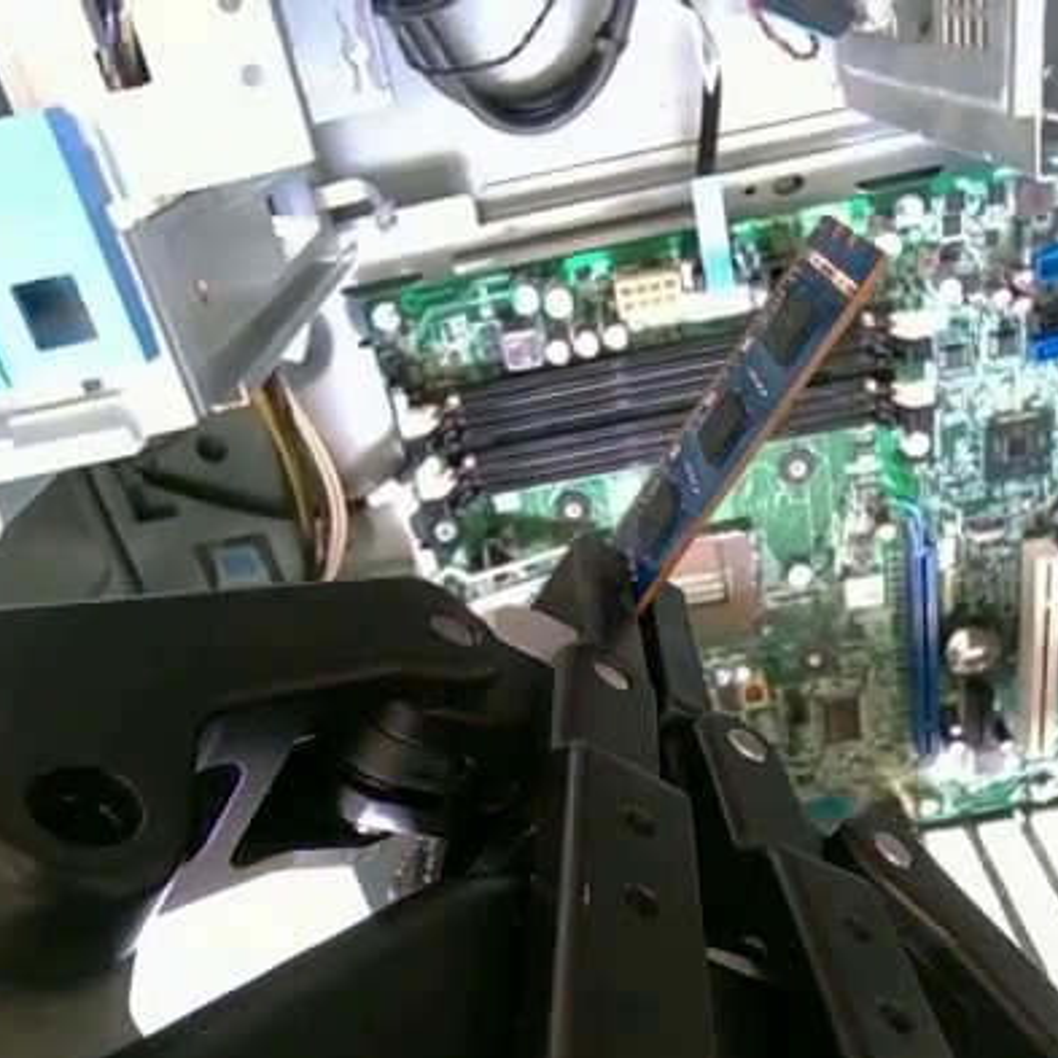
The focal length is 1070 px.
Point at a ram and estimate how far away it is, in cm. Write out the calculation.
Pixel: (749, 402)
Edge pixels: (632, 573), (860, 237)
Size in the image = √((860 − 632)² + (573 − 237)²) = 406 px
Real size ≈ 5.3 cm
Distance from the camera = focal length × real size ÷ size in the image = 1070 × 5.3 ÷ 406 = 14.0 cm
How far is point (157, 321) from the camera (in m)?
0.179
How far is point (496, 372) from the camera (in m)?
0.331
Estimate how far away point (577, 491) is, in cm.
35.3
